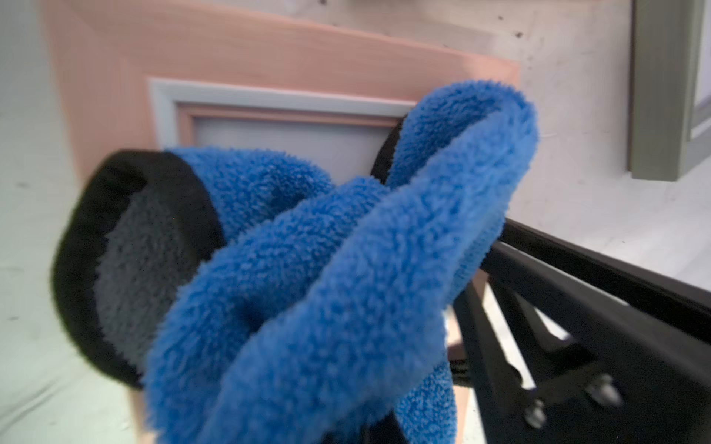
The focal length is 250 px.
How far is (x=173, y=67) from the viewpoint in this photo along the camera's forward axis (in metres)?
0.08

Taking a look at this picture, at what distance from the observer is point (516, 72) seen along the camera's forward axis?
119mm

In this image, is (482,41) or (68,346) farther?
(482,41)

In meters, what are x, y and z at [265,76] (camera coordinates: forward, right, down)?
(0.087, -0.030, -0.046)

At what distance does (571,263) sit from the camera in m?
0.10

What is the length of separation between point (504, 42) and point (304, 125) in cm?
10.0

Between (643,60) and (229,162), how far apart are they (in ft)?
0.76

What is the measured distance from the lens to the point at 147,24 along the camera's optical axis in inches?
2.90

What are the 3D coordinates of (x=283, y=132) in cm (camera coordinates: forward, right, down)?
(9.3, -2.6, -3.0)

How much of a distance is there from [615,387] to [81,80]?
16.2 centimetres

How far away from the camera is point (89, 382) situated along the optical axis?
9.0 cm

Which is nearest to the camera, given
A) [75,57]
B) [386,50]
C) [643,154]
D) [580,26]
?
[75,57]

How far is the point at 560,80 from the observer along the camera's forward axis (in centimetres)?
13.1

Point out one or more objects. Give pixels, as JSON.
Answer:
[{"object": "cloth", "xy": [346, 269]}]

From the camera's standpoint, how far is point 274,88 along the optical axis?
8.8 cm

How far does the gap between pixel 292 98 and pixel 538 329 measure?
137 mm

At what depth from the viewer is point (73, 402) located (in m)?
0.09

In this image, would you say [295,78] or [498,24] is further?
[498,24]
